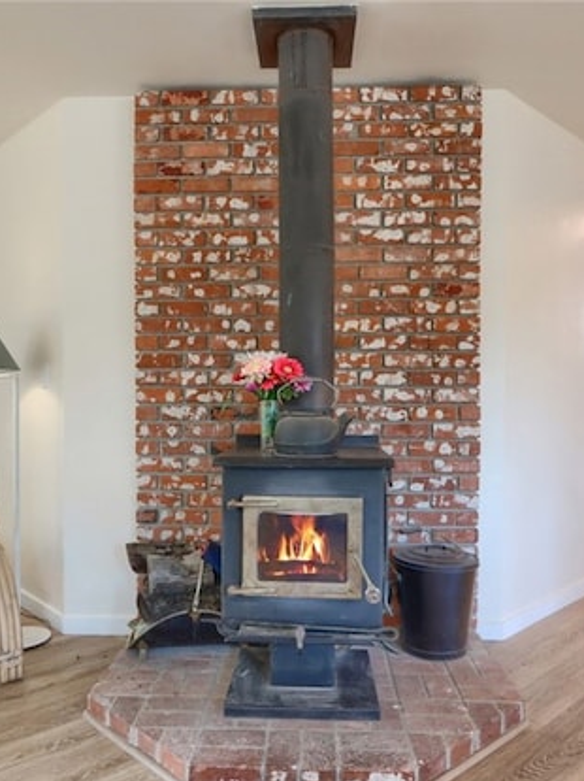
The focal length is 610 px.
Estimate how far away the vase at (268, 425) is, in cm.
210.9
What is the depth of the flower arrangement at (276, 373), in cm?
203.7
